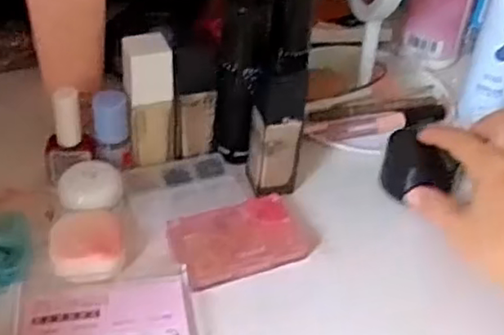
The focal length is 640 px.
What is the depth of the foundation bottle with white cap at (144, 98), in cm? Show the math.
Edges: (146, 33), (153, 164)
Actual size: about 9.6 cm
Size in the image = sqrt((153 - 146)^2 + (164 - 33)^2) = 131 px
Depth = focal length * actual size / size in the image = 640 * 9.6 / 131 = 46.9 cm
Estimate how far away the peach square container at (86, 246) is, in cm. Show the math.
Edges: (48, 246), (124, 246)
Actual size: about 5.0 cm
Size in the image = 124 - 48 = 76 px
Depth = focal length * actual size / size in the image = 640 * 5.0 / 76 = 42.1 cm
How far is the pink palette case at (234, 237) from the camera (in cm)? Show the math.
Edges: (174, 258), (305, 219)
Actual size: about 9.4 cm
Size in the image = sqrt((305 - 174)^2 + (258 - 219)^2) = 137 px
Depth = focal length * actual size / size in the image = 640 * 9.4 / 137 = 43.9 cm
